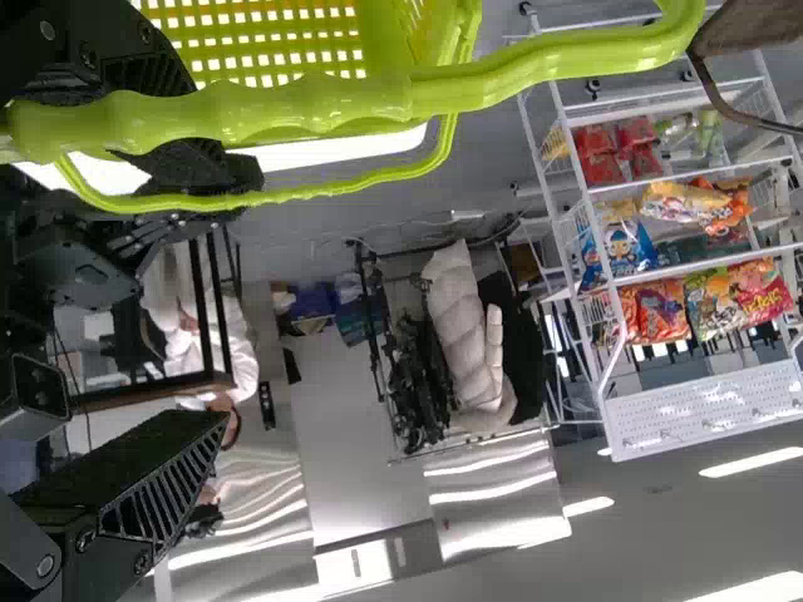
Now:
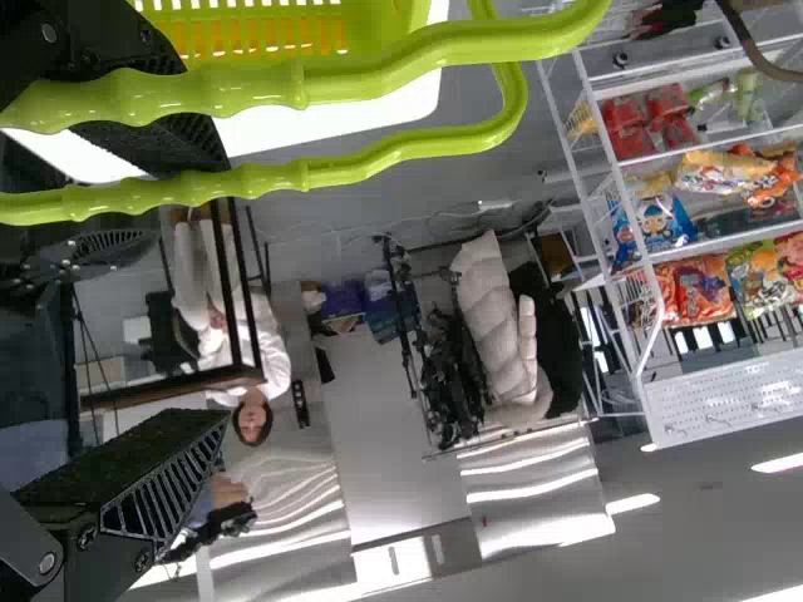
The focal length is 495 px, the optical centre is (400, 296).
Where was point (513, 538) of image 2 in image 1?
[474, 540]
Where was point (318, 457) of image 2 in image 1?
[282, 457]
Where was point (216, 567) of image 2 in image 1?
[175, 568]
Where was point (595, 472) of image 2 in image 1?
[554, 474]
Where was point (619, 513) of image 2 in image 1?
[575, 516]
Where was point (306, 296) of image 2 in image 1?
[276, 297]
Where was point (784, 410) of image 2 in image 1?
[731, 427]
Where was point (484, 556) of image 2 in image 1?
[445, 558]
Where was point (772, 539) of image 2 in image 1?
[714, 541]
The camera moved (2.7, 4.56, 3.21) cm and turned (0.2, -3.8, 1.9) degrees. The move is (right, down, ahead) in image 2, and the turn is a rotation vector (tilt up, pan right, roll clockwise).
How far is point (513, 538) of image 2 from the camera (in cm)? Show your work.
In image 1: (474, 540)
Lens distortion: small
With the camera's turn undone = (474, 540) rotated by (-0.2, 3.8, -1.9) degrees = (516, 542)
Disparity in y = 542 − 538 = 4 px, too small to triangulate
Estimated depth ≈ 358.5 cm
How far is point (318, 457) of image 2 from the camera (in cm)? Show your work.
In image 1: (282, 457)
Lens distortion: small
With the camera's turn undone = (282, 457) rotated by (-0.2, 3.8, -1.9) degrees = (321, 460)
Disparity in x = 321 − 318 = 3 px, too small to triangulate
Estimated depth ≈ 367.4 cm
